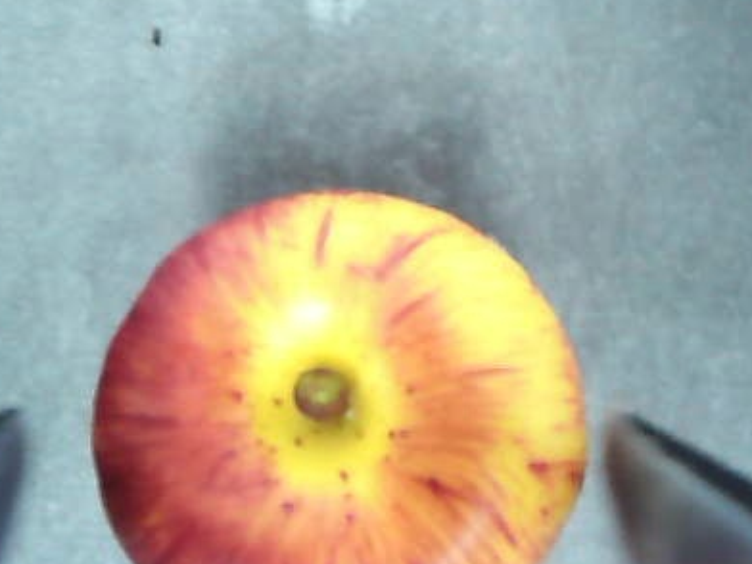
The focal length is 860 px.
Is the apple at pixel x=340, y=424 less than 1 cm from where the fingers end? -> No.
